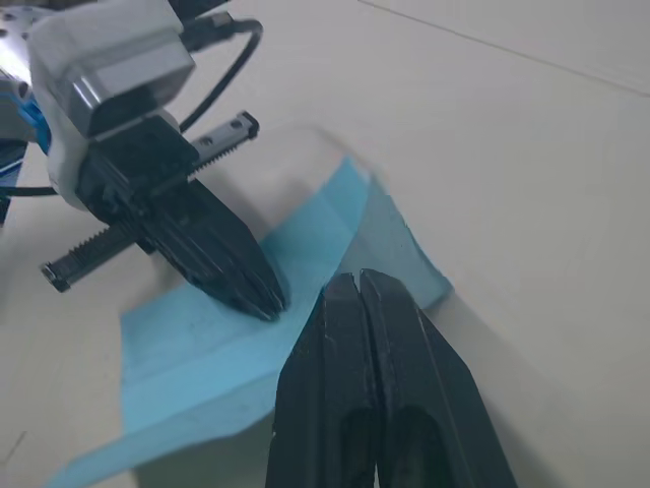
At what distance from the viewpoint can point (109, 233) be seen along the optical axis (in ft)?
0.560

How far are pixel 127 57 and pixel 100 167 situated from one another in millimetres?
48

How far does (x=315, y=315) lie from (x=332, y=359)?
1.4cm

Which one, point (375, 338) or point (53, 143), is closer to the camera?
point (375, 338)

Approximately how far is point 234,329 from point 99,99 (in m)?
0.100

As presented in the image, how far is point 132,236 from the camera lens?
0.175 meters

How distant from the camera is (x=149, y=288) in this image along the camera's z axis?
0.206 m

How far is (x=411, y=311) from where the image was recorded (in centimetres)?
7.3

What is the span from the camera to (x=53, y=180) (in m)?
0.164

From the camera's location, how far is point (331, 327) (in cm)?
6.9

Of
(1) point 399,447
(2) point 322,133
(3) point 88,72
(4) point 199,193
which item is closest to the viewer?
(1) point 399,447

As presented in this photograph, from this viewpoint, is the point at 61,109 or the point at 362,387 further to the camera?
the point at 61,109

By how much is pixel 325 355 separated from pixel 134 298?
0.570ft

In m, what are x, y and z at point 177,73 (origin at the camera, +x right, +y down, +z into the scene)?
(-0.052, -0.058, 0.137)

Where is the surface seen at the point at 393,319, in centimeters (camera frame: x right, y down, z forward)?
(1.2, 1.4, 7.0)

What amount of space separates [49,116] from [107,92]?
0.043 m

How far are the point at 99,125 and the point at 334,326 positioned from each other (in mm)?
121

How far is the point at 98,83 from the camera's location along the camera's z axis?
0.399 feet

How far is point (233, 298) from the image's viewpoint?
163 mm

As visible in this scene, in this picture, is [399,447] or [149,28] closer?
[399,447]

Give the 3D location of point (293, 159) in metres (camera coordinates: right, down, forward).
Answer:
(-0.019, -0.049, 0.236)

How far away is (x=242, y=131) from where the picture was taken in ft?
0.628

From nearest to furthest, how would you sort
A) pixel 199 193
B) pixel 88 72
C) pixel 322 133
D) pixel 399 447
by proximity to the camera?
pixel 399 447 → pixel 88 72 → pixel 199 193 → pixel 322 133
